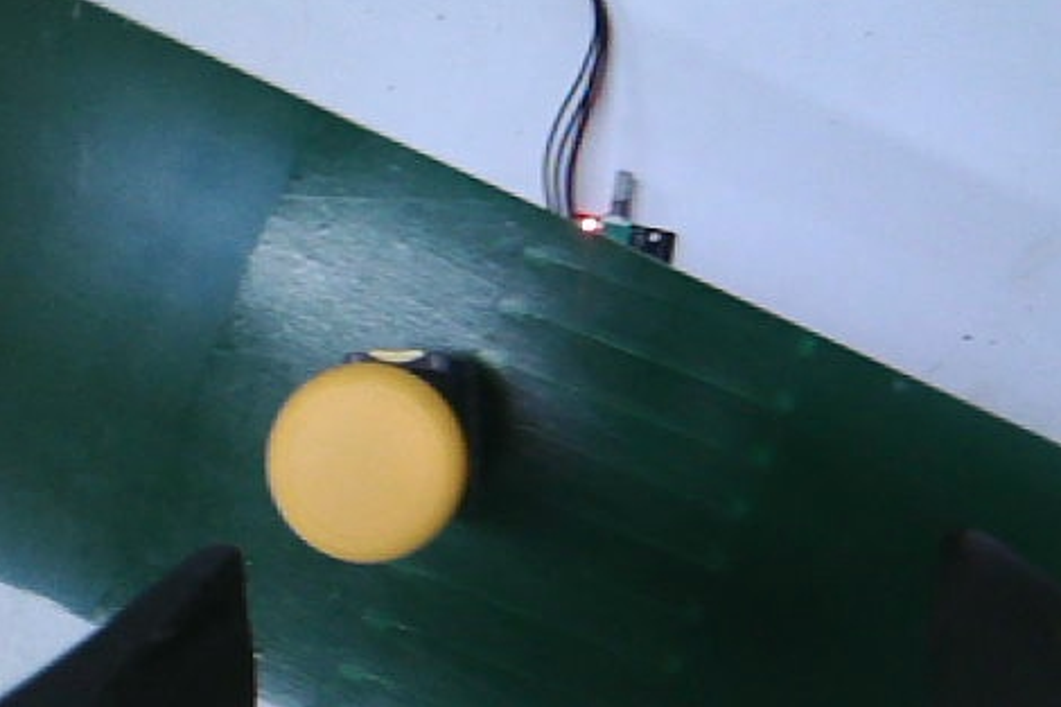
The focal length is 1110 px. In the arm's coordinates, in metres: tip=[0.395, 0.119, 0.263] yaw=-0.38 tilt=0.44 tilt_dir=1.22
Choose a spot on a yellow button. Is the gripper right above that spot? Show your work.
Yellow button: at (366, 459)
Going straight down, the gripper lands at: (621, 500)
Error right in the picture ≈ -0.043 m
Error up in the picture ≈ 0.015 m
Picture right, in the arm's axes = (cos(yaw), sin(yaw)) = (cos(-0.38), sin(-0.38)) = (0.929, -0.371)
Picture up, in the arm's axes = (-sin(yaw), cos(yaw)) = (0.371, 0.929)
Move = error right · picture right + error up · picture up = -0.043 · (0.929, -0.371) + 0.015 · (0.371, 0.929) = (-0.034, 0.030) m
Target = tip + move = (0.395, 0.119) + (-0.034, 0.030) = (0.361, 0.149) m
Distance to move = √((-0.034)² + 0.030²) = 0.045 m
Lined up (within 0.02 m)? 0.045 ≥ 0.02, so no
